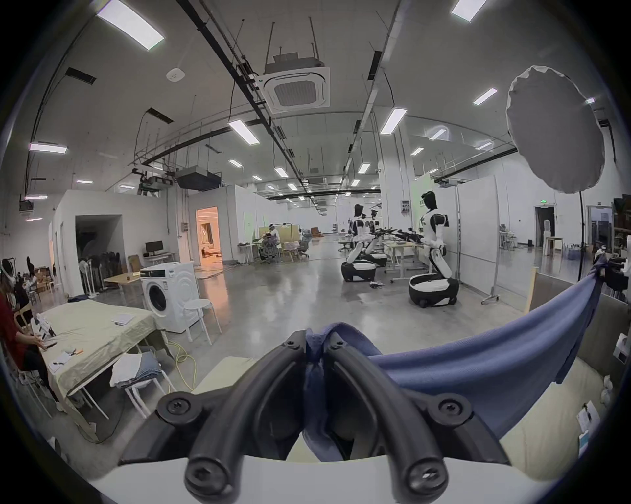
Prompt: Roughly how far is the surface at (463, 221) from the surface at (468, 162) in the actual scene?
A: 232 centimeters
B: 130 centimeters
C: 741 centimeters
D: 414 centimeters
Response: C

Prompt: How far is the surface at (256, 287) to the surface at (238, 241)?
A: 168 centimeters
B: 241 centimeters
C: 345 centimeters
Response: C

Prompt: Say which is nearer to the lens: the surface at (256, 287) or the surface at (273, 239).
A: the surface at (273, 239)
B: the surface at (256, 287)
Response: B

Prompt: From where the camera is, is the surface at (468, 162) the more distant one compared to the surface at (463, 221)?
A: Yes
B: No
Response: A

